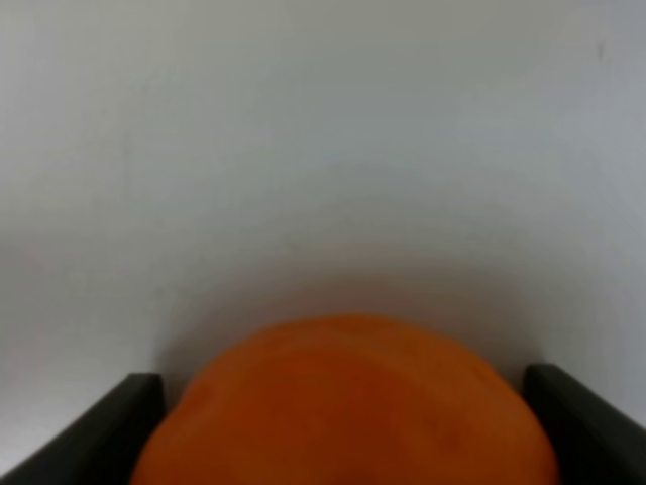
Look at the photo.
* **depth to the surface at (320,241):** 12.3 cm
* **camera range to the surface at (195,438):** 8.9 cm
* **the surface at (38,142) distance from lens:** 12.2 cm
